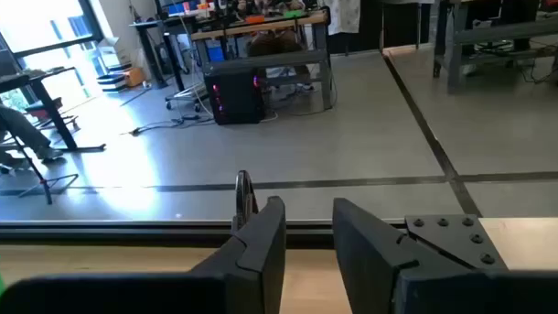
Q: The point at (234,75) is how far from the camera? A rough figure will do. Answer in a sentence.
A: From where the picture was taken, the point at (234,75) is about 277 centimeters away.
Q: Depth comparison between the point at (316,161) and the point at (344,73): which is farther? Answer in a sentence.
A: Of the pair the point at (316,161) and the point at (344,73), the one farther out is the point at (344,73).
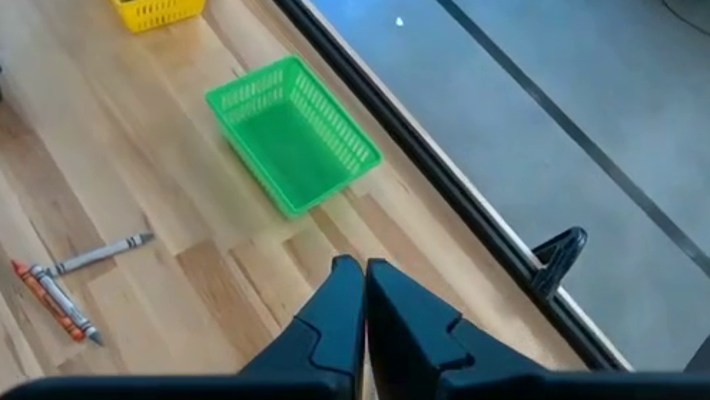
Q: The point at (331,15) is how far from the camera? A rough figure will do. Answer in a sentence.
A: From where the picture was taken, the point at (331,15) is about 183 centimeters away.
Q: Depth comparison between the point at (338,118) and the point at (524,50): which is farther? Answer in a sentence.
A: Of the pair the point at (338,118) and the point at (524,50), the one farther out is the point at (524,50).
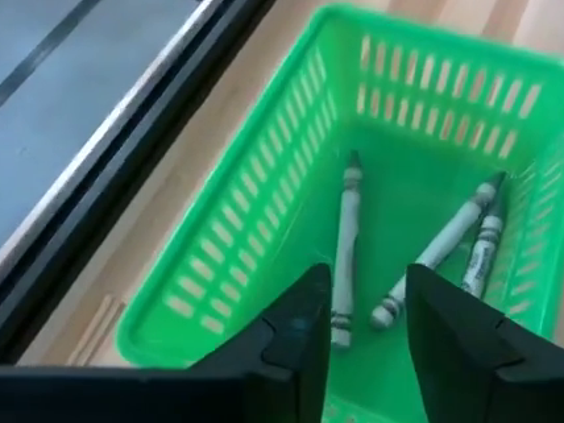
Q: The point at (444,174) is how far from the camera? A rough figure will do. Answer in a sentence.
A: From where the picture was taken, the point at (444,174) is about 19 centimeters away.
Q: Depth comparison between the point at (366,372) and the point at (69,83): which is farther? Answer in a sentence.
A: Of the pair the point at (366,372) and the point at (69,83), the one farther out is the point at (69,83).
